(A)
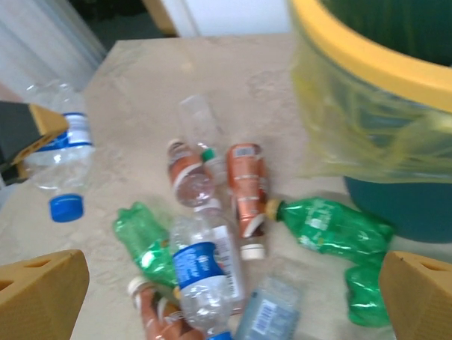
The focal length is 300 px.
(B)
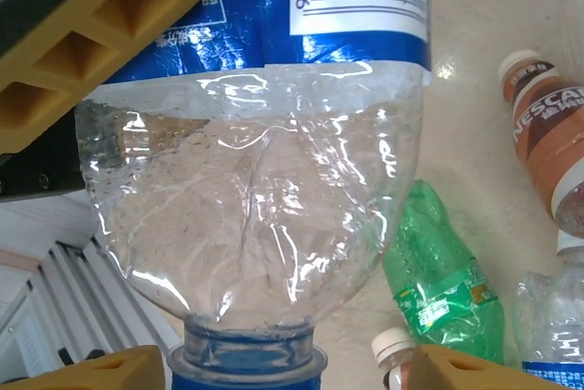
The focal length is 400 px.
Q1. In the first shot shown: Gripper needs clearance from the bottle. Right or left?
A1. Right.

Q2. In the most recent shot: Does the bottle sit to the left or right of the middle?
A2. Right.

